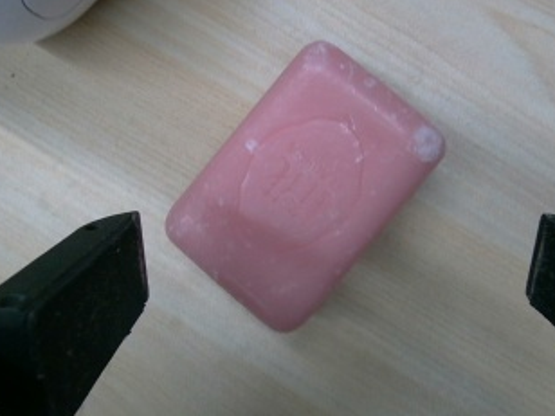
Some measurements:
Side to side, the width of the pink soap bar located at (305, 180) is about 5.0cm.
The real-world length of the pink soap bar located at (305, 180) comes to approximately 7.4cm.
The pink soap bar located at (305, 180) sits 11.0cm from the camera.
